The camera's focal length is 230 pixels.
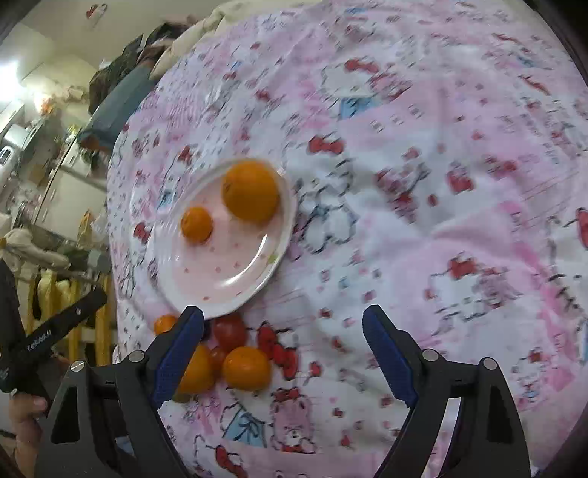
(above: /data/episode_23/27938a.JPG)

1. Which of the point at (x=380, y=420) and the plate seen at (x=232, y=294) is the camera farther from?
That would be the plate seen at (x=232, y=294).
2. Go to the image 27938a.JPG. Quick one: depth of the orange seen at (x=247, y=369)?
Its depth is about 16.9 cm.
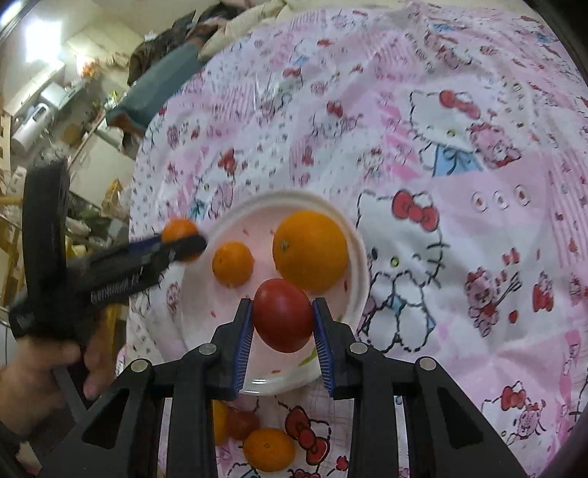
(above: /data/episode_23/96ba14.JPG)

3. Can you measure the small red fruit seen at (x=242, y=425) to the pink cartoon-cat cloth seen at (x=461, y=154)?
My estimate is 32.0 cm.
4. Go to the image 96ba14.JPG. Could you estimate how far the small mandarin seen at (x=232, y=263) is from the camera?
I'd say 22.3 cm.
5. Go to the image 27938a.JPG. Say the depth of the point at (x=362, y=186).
Somewhere near 20.5 cm.
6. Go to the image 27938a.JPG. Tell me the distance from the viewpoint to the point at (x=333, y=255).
Approximately 19.3 cm.
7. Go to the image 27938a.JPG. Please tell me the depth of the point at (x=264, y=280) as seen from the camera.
The camera is 19.6 cm from the point at (x=264, y=280).
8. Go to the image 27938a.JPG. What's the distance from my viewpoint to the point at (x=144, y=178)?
Close to 40.3 cm.
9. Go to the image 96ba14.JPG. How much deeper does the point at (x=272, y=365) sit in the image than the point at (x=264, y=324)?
Something like 7.4 cm.
